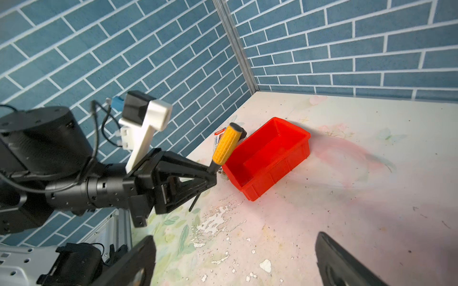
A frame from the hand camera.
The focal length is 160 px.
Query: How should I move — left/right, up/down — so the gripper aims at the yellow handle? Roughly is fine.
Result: 2 mm to the right, then 6 mm up
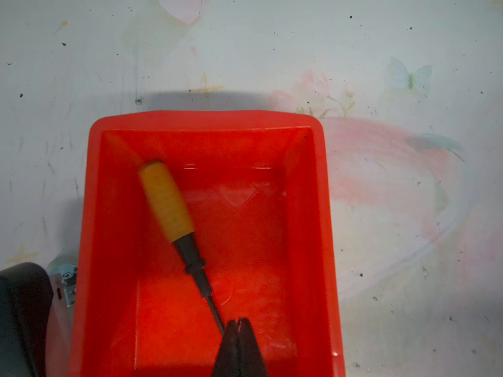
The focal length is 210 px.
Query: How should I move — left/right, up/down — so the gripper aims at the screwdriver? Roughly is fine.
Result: 49 mm to the left, then 21 mm up
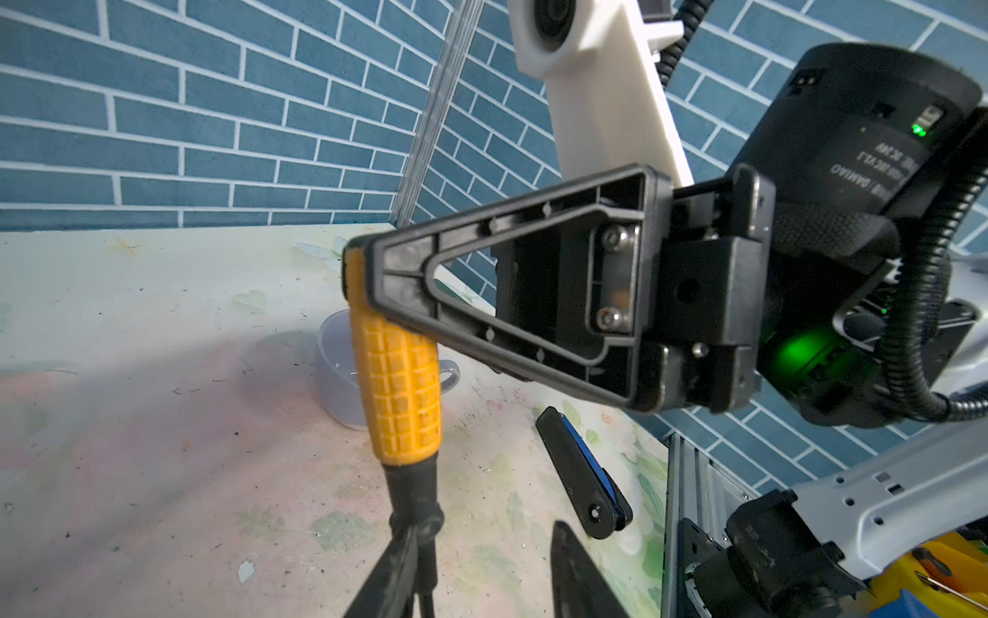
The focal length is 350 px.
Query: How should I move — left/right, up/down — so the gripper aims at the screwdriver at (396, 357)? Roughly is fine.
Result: 19 mm to the left, then 47 mm up
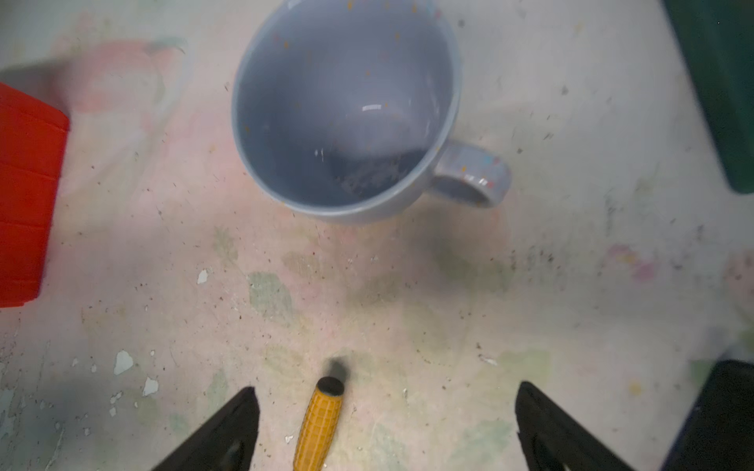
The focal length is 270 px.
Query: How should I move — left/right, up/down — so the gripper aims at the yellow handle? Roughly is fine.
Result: 36 mm to the left, then 76 mm down
